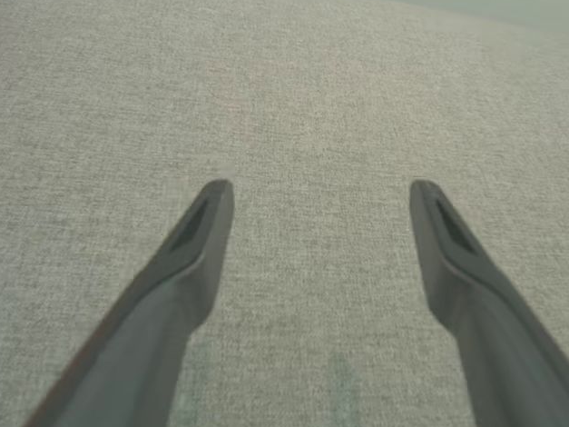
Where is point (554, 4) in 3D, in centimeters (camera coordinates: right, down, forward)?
(43.3, -33.3, 65.2)

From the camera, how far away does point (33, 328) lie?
0.14m

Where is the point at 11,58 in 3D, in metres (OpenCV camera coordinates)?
(-0.130, -0.074, 0.208)

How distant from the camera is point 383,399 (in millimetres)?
143

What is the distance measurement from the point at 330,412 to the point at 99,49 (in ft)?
0.66

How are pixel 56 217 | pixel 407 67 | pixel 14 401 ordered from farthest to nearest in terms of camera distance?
1. pixel 407 67
2. pixel 56 217
3. pixel 14 401

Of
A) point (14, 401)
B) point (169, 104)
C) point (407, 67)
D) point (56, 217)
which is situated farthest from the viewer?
point (407, 67)

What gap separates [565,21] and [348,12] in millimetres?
584

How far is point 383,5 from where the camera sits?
1.086 feet

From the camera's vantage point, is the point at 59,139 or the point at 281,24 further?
the point at 281,24

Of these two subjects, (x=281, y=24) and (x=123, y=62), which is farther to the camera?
(x=281, y=24)

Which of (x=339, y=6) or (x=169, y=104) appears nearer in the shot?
(x=169, y=104)

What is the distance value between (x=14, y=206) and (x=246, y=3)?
0.20 meters

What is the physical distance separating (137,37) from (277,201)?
13.3 centimetres

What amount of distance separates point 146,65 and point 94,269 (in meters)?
0.12

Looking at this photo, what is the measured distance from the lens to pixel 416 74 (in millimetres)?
266

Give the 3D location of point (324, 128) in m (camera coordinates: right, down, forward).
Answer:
(0.020, -0.042, 0.216)

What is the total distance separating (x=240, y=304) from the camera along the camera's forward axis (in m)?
0.15

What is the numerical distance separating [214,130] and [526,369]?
0.16 metres

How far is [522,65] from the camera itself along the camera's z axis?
0.30m

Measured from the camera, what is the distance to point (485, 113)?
0.820ft

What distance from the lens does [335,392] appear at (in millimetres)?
142

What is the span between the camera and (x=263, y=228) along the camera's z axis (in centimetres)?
17.2
